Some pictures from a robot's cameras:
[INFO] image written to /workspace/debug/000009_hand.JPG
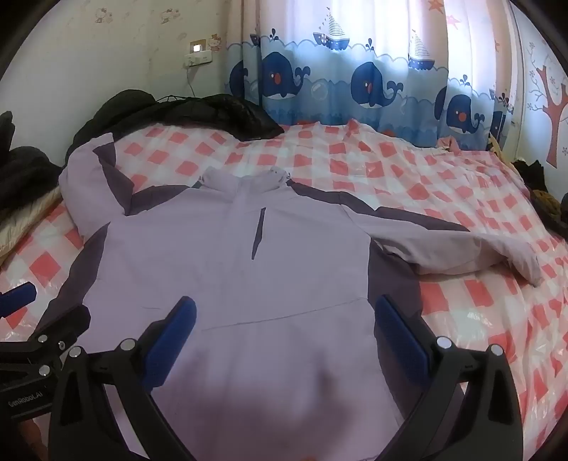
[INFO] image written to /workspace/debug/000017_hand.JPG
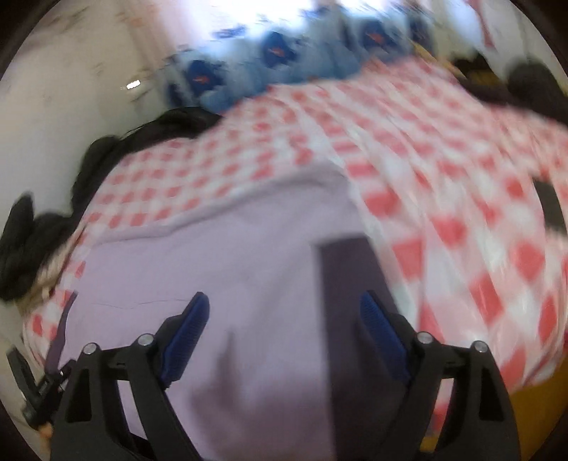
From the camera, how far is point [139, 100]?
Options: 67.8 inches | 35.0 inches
35.0 inches
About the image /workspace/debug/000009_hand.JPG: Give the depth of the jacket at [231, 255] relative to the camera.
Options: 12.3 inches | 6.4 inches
12.3 inches
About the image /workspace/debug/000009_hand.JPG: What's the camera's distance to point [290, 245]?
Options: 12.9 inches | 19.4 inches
12.9 inches
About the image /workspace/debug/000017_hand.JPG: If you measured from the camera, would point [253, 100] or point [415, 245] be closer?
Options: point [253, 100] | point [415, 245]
point [415, 245]
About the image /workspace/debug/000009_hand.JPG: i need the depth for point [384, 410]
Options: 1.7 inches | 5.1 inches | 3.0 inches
5.1 inches
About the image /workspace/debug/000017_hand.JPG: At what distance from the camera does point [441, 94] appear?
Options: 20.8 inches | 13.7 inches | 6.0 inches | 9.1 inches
20.8 inches
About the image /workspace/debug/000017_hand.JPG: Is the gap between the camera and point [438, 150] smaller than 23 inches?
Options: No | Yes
Yes
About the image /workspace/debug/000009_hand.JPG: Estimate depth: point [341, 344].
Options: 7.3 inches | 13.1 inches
7.3 inches
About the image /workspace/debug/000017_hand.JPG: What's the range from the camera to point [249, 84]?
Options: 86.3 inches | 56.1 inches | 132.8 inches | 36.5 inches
36.5 inches
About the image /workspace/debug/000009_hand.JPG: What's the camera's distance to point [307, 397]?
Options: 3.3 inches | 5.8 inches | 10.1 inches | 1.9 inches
5.8 inches
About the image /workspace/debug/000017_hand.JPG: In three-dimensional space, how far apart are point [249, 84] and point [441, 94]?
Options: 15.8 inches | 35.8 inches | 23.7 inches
35.8 inches
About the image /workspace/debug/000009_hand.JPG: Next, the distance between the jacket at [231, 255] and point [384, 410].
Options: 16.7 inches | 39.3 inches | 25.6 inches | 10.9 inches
10.9 inches
